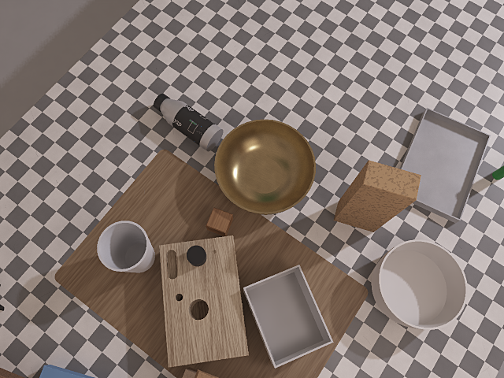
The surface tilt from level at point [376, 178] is 0 deg.
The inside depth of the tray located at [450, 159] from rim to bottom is 1.5 centimeters.
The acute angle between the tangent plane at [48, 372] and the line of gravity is 90 deg.
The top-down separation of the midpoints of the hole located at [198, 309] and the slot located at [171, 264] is 7.8 centimeters.
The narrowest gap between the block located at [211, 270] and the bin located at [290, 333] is 0.5 centimeters.
